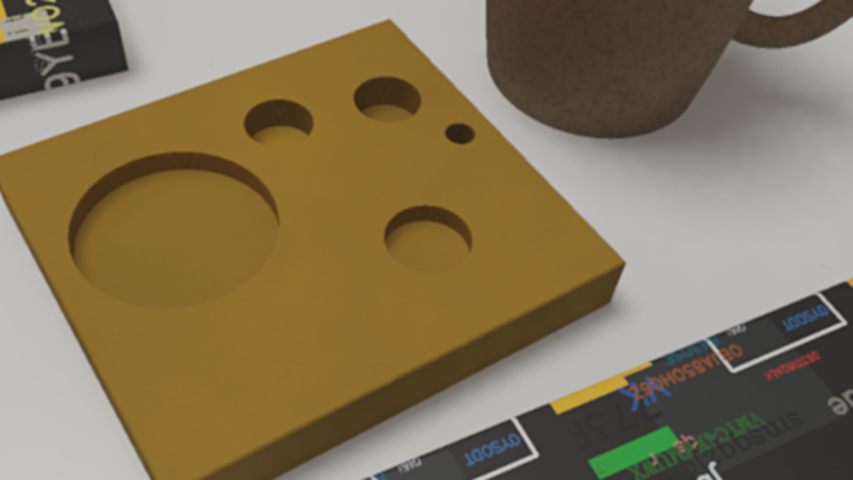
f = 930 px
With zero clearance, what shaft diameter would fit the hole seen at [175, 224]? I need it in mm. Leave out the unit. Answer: 53
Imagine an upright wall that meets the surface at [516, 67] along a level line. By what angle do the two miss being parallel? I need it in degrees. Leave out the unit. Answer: 8
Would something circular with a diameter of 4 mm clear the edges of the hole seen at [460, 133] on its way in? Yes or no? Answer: Yes
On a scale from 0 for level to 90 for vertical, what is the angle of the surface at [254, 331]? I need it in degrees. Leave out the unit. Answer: 0
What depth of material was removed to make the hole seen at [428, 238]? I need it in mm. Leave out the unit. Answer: 6
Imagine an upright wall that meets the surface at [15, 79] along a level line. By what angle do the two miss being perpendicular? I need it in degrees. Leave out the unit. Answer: 90
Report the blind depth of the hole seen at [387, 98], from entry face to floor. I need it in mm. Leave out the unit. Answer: 11
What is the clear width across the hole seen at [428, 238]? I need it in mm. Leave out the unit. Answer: 23
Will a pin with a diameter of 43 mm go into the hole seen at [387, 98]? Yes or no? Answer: No
